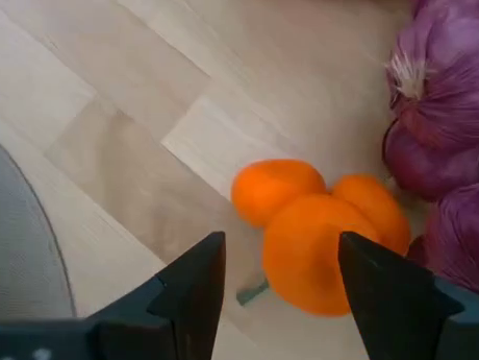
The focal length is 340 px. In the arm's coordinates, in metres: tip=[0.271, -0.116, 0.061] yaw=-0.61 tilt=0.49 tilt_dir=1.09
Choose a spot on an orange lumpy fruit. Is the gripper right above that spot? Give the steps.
Orange lumpy fruit: pixel (320, 235)
Spot straight below the gripper: (290, 241)
Error right in the image ≈ 0.010 m
Error up in the image ≈ 0.002 m
Image right, in the arm's axes = (cos(yaw), sin(yaw)) = (cos(-0.61), sin(-0.61)) = (0.820, -0.573)
Image up, in the arm's axes = (-sin(yaw), cos(yaw)) = (0.573, 0.820)
Move = error right · image right + error up · image up = 0.010 · (0.820, -0.573) + 0.002 · (0.573, 0.820) = (0.009, -0.004) m
Target = tip + move = (0.271, -0.116) + (0.009, -0.004) = (0.280, -0.120) m
Distance to move = √(0.009² + (-0.004)²) = 0.010 m
Lined up (within 0.02 m)? 0.010 < 0.02, so yes
